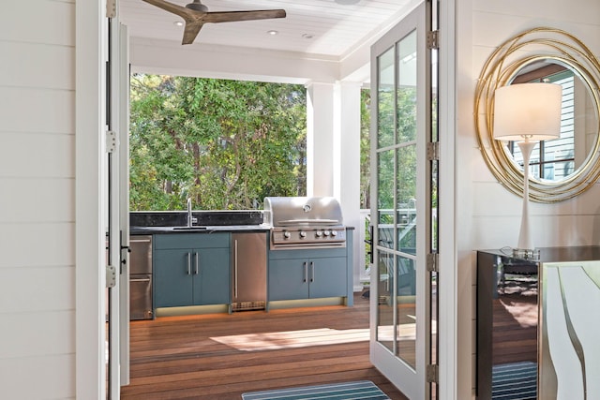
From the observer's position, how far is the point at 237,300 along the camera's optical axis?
4.73m

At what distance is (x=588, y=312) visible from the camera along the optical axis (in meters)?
2.06

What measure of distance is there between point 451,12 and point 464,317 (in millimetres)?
1525

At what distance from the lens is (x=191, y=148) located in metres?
7.33

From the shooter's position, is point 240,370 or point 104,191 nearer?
point 104,191

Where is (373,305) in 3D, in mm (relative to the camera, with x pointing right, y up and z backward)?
(508, -731, -3223)

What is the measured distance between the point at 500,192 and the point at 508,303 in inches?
22.9

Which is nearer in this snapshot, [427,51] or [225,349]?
[427,51]

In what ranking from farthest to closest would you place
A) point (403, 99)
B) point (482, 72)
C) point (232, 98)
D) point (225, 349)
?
point (232, 98) > point (225, 349) > point (403, 99) > point (482, 72)

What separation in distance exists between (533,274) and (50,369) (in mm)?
2042

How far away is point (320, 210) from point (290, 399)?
2.52 m

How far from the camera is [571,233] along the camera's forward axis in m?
2.51

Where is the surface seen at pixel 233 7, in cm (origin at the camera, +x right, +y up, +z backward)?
(-56, 165, -399)

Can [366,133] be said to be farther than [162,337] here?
Yes

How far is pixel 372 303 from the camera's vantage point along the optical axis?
3.26 meters

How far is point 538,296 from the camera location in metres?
2.02

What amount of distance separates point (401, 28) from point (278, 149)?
4.87 metres

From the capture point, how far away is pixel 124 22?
4379 mm

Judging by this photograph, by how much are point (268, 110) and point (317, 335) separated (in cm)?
453

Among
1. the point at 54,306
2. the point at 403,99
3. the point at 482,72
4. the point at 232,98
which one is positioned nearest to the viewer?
the point at 54,306

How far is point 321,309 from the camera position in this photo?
496cm

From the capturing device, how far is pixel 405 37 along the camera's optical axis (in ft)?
9.25

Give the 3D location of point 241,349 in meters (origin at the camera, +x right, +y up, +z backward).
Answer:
(-0.46, -1.18, -3.68)
